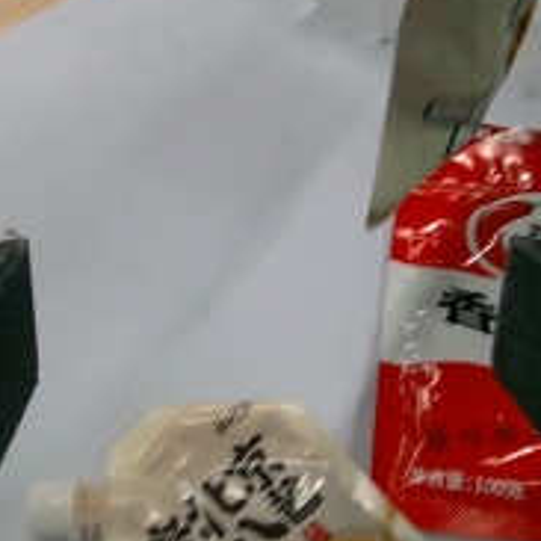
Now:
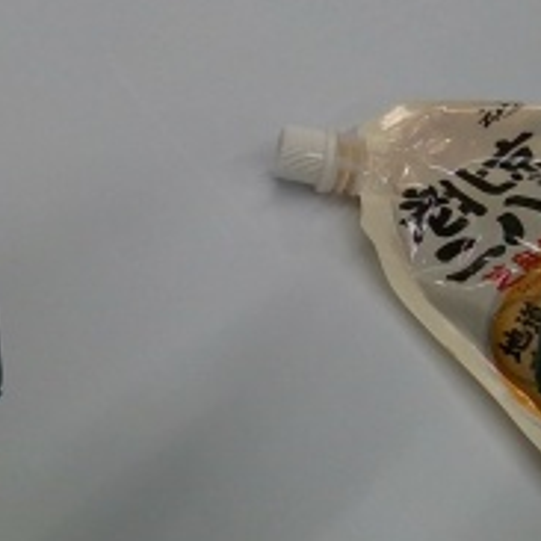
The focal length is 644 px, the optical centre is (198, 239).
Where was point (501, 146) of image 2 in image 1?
[237, 451]
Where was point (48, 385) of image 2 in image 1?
out of view
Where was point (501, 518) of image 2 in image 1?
out of view
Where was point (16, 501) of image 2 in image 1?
out of view
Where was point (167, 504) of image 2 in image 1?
out of view
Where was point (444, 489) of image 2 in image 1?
out of view
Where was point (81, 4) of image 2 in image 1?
out of view
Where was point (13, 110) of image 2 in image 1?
out of view
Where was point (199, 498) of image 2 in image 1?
out of view
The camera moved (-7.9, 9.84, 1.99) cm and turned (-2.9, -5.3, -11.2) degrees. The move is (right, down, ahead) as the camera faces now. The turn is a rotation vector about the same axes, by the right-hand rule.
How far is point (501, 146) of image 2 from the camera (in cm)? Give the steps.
Same point in image 1: (237, 451)
Lens distortion: small
Corrected for the turn = (237, 451) rotated by (2.9, 5.3, 11.2) degrees = (257, 426)
Parallax in y = 426 − 146 = 280 px
Pixels from centre = 426 − 239 = 187 px
Depth = (focal length × move down − pixels from centre × move ahead) ÷ parallax = (644 × 9.84 − 187 × 1.99) ÷ 280 = (6336.96 − 372.13) ÷ 280 = 5964.83 ÷ 280 = 21.3 cm
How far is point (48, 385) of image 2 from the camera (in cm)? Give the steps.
Same point in image 1: out of view, so can't triangulate
Depth by eye ≈ 16.6 cm
